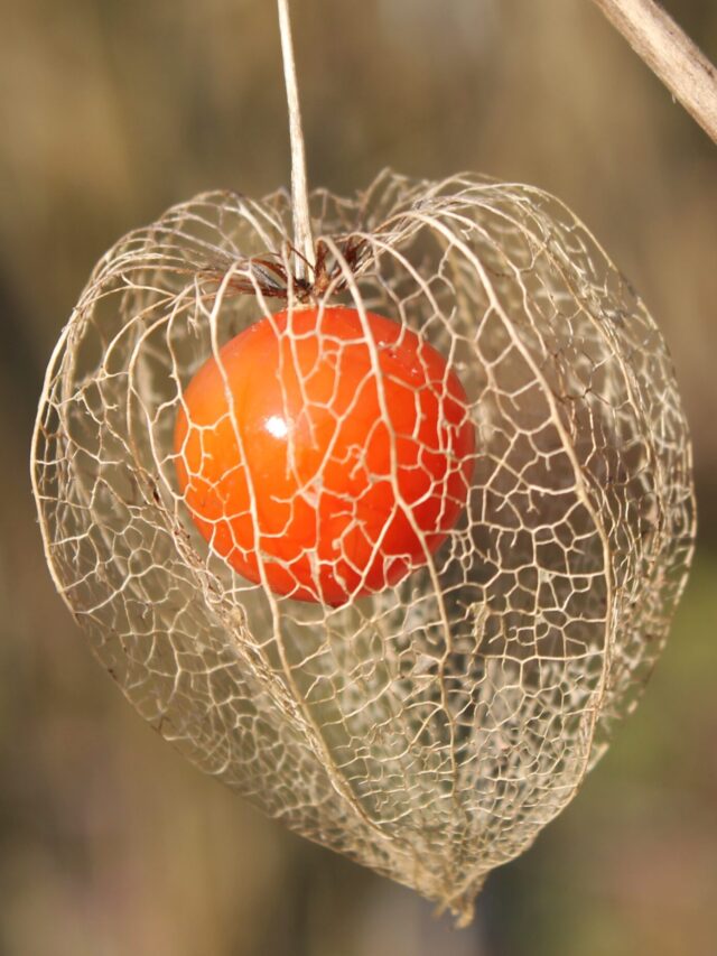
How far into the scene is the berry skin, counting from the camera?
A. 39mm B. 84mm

B. 84mm

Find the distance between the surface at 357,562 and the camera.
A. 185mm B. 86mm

B. 86mm

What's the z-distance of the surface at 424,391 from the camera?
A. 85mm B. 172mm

A. 85mm

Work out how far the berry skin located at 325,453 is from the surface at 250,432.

4mm

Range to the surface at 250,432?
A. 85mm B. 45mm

A. 85mm

